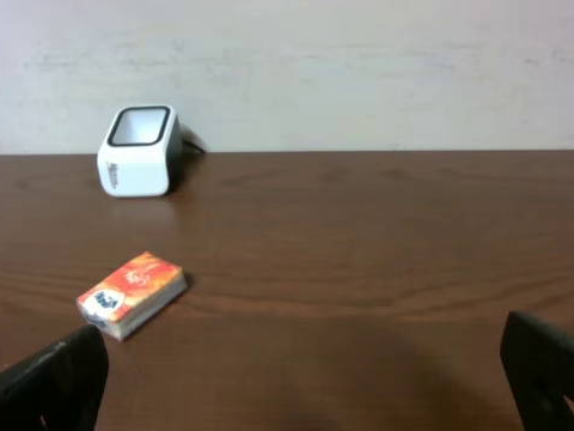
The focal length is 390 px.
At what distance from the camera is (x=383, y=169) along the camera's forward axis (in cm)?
54.3

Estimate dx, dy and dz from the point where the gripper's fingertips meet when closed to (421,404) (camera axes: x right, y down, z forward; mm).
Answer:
(85, 87, 152)

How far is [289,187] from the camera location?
0.510 meters

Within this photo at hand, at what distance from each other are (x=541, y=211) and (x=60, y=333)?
495 mm

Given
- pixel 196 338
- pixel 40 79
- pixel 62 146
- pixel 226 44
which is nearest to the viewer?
pixel 196 338

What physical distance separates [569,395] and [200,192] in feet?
1.552

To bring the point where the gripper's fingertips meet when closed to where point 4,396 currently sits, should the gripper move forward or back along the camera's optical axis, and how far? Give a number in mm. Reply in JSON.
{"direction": "back", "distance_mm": 29}

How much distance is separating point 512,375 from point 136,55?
60.1 centimetres

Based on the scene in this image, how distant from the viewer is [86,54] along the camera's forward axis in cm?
56.2

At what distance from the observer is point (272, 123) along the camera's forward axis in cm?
59.3

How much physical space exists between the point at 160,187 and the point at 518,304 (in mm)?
410

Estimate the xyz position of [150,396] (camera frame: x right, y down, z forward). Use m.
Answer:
(-0.092, 0.122, 0.262)

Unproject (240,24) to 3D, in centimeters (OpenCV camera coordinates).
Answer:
(-6.2, -25.9, 52.4)

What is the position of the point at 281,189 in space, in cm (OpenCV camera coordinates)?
(-0.6, -3.3, 50.5)

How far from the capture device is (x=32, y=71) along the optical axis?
58.2 centimetres

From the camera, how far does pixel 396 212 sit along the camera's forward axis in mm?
445

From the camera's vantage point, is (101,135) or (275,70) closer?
(275,70)

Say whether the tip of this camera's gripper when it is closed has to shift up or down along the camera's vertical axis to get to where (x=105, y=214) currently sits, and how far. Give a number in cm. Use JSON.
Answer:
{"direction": "up", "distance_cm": 3.5}

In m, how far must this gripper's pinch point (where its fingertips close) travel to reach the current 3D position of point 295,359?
0.198

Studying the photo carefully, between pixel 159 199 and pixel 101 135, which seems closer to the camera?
pixel 159 199

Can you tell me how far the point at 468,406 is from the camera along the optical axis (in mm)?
243

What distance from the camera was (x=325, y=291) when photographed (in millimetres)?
340

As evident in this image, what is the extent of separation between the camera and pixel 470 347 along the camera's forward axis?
28.1 cm

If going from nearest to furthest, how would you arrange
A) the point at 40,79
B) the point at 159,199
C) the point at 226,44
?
the point at 159,199 → the point at 226,44 → the point at 40,79

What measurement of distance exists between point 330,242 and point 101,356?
1.052 ft

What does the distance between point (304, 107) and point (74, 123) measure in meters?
0.366

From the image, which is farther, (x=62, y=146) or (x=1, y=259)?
(x=62, y=146)
